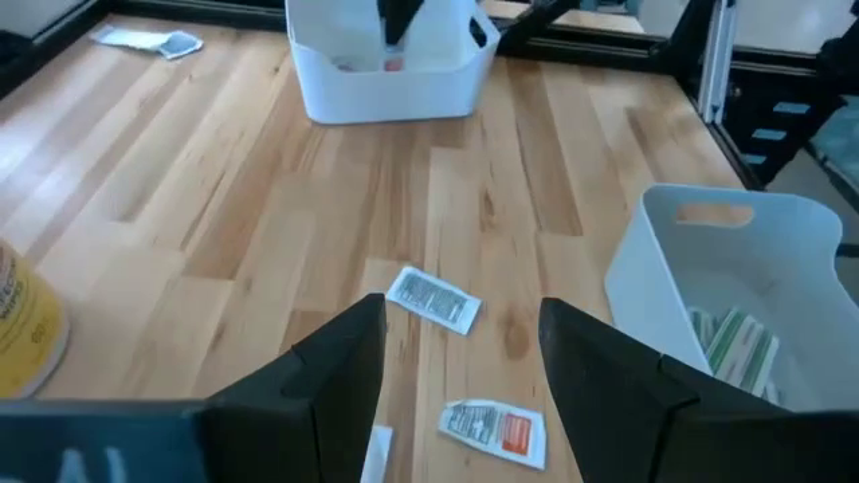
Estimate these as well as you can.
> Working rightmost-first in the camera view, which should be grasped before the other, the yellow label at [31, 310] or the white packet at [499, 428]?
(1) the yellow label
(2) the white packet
2
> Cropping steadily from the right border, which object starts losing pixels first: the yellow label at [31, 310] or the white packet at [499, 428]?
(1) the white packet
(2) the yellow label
1
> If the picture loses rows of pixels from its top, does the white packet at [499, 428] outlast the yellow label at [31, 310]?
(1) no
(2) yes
2
